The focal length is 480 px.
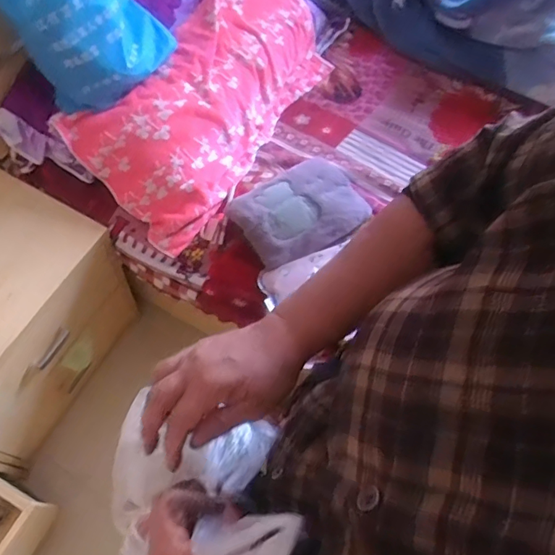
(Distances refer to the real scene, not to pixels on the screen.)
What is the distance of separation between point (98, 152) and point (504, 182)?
2.708 feet

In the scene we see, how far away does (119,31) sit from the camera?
88.9cm

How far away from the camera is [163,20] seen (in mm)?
1082

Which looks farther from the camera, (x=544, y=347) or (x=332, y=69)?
(x=332, y=69)

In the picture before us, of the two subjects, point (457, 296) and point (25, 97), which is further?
point (25, 97)

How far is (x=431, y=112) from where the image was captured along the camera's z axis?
122.8 centimetres

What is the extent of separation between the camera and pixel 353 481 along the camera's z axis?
23.2 cm

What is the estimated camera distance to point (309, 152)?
3.726ft

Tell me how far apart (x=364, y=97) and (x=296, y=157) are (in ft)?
0.848

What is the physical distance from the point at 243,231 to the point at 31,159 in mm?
477

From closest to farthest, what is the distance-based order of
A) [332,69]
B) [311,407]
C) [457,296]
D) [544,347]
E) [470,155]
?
[544,347] → [457,296] → [470,155] → [311,407] → [332,69]

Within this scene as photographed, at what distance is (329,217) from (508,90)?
0.591 meters

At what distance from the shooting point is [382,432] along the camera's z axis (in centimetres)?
23.1

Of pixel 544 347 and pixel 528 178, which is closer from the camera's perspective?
pixel 544 347

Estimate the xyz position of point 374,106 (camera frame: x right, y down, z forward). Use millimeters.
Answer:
(227, -405, 1207)

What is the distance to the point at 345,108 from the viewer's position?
47.51 inches

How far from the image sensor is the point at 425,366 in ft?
0.759

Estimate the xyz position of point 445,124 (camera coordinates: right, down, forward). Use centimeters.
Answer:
(39.6, -36.0, 121.2)

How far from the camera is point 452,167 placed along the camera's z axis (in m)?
0.356

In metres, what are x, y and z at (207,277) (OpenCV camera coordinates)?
(-0.145, 0.001, 0.977)

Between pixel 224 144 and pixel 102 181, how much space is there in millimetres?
264

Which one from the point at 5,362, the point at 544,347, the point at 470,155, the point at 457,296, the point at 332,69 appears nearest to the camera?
the point at 544,347

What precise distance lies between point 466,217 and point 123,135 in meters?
0.768
